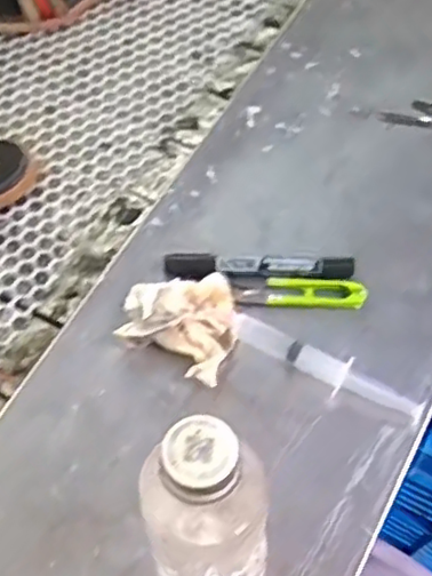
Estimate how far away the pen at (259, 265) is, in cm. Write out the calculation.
Edges: (162, 265), (354, 265)
Real size parallel to the image plane ≈ 13.4 cm
Size in pixels = 354 - 162 = 192 px
Focal length ≈ 700 px
Distance = focal length · real size / size in pixels = 700 · 13.4 / 192 = 48.9 cm
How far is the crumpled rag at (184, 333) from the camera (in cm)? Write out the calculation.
Edges: (113, 331), (236, 331)
Real size parallel to the image plane ≈ 8.2 cm
Size in pixels = 236 - 113 = 123 px
Distance = focal length · real size / size in pixels = 700 · 8.2 / 123 = 46.7 cm
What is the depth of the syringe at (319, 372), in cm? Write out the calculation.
Edges: (235, 330), (422, 408)
Real size parallel to the image plane ≈ 13.2 cm
Size in pixels = √((422 - 235)² + (408 - 330)²) = 203 px
Distance = focal length · real size / size in pixels = 700 · 13.2 / 203 = 45.5 cm
